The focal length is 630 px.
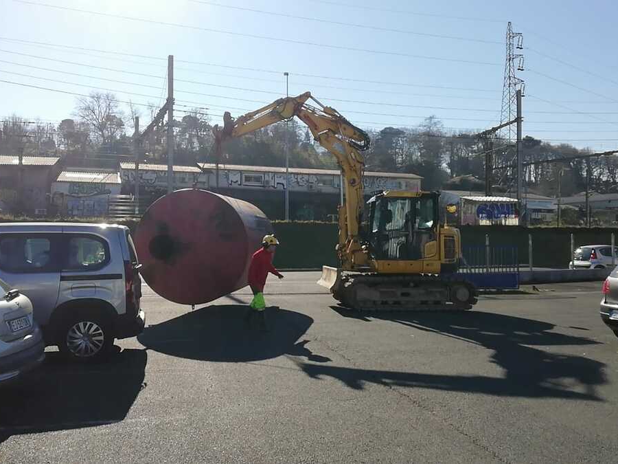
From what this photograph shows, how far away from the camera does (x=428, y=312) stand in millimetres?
15592

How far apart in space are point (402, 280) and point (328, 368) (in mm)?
7257

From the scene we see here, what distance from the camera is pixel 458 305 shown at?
52.0 feet

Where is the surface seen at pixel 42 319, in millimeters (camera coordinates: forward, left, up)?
(8689, 3645, -1201)

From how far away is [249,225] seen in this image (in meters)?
14.4

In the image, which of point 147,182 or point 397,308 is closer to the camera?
point 397,308

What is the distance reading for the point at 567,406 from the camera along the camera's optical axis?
22.6 ft

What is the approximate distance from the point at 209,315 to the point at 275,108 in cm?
613

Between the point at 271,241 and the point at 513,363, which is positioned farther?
the point at 271,241

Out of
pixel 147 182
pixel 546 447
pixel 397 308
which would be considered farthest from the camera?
pixel 147 182

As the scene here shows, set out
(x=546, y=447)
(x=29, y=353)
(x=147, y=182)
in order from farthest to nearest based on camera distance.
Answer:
(x=147, y=182), (x=29, y=353), (x=546, y=447)

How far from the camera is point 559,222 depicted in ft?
191

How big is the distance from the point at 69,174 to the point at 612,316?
5657 cm

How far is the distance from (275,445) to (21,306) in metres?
3.17

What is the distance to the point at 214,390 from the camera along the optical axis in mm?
7381

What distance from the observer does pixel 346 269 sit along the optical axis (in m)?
16.7

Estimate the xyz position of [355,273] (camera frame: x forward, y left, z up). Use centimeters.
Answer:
(1570, -115, -104)

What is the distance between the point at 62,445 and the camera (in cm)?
544

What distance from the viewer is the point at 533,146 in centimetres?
6567

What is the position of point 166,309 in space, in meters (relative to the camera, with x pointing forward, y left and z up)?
(14.88, 3.34, -1.82)

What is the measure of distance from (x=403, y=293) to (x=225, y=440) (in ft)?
34.0

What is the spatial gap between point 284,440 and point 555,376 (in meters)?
4.44

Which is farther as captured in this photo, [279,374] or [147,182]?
[147,182]
